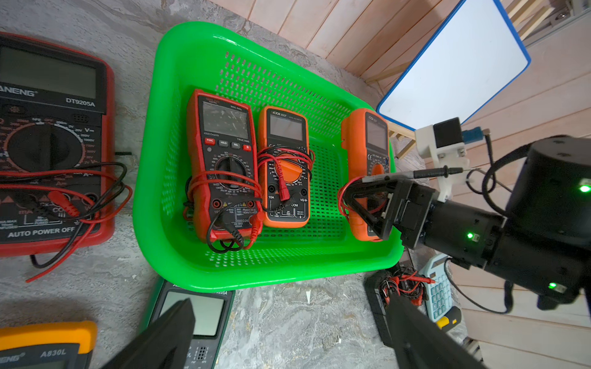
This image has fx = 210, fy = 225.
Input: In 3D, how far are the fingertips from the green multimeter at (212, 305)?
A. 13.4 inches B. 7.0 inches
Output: B
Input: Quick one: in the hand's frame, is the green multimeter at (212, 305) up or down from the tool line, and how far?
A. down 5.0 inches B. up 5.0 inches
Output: A
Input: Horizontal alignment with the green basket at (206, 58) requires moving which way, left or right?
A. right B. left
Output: B
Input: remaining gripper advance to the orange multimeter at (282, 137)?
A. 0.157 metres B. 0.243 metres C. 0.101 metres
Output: B
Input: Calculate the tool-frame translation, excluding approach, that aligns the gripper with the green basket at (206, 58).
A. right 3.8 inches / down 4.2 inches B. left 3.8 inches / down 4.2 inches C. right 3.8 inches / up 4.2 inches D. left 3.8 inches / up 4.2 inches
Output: D
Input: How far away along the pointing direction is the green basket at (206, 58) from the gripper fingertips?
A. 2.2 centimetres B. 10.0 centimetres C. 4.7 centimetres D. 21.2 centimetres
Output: D
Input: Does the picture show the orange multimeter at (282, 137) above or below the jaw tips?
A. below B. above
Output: B
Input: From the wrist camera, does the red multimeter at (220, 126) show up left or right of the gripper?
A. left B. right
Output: A
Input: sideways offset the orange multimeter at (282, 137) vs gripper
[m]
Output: Left 0.012 metres.
